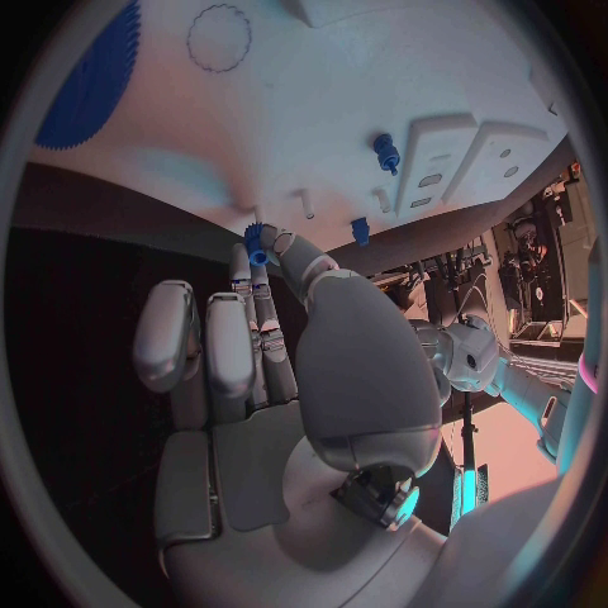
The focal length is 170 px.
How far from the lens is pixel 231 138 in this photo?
70 mm

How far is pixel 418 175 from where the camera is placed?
0.353 feet

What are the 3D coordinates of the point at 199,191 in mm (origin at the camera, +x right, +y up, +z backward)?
(-68, 61, -96)

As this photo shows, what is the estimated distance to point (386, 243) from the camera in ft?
0.961

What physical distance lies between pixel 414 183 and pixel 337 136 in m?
0.088

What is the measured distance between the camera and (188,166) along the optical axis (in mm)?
75

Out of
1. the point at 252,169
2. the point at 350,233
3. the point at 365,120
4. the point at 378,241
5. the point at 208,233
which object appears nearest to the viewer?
the point at 365,120

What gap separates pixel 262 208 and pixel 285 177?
3.3 cm

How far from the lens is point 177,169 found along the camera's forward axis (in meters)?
0.073

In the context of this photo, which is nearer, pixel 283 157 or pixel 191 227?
pixel 283 157

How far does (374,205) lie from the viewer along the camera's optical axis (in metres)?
0.164

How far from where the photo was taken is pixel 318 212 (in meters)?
0.160

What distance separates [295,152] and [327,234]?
13.1 cm

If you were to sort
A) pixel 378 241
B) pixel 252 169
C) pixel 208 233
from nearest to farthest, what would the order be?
1. pixel 252 169
2. pixel 208 233
3. pixel 378 241

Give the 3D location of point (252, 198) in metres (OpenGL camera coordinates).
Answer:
(-0.036, 0.065, -0.120)

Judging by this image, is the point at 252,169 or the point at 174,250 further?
the point at 174,250

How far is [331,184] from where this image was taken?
0.124 m

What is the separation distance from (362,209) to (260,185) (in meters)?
0.115

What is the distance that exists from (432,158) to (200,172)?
0.163m

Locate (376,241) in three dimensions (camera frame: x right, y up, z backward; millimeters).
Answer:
(134, 86, -272)

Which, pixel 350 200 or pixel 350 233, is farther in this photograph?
pixel 350 233

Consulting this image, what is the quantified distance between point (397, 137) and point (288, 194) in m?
0.088

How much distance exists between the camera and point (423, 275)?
1.069m
